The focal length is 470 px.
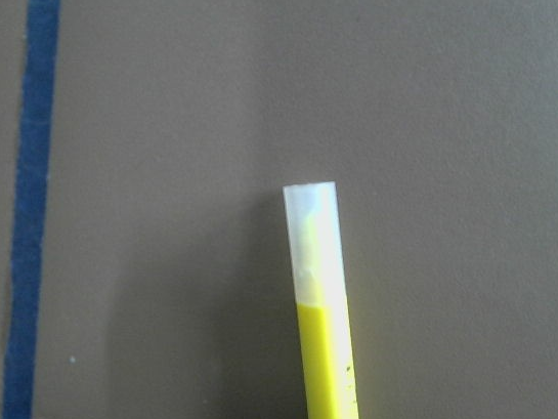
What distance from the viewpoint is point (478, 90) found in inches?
5.78

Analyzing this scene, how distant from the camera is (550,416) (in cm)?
15.4

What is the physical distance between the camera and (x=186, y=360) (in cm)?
15.5

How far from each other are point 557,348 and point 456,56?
0.330 feet

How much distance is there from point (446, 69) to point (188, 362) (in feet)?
0.409

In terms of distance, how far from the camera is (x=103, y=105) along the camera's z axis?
0.491 feet

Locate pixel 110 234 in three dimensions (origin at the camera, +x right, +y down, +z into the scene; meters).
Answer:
(-0.054, 0.008, 0.153)

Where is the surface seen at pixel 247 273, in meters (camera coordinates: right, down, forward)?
(-0.010, 0.020, 0.153)

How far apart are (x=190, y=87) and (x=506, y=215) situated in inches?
4.25

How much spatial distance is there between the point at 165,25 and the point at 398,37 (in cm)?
7.2

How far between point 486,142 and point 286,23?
0.073 metres

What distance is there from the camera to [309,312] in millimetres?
140

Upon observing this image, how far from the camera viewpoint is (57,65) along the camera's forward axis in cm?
14.9

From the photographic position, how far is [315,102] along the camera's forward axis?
0.486ft

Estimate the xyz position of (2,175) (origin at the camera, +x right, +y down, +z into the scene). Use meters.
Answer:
(-0.087, -0.011, 0.152)

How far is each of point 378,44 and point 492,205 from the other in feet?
0.205

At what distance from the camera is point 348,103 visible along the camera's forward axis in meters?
0.148

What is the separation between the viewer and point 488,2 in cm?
14.5
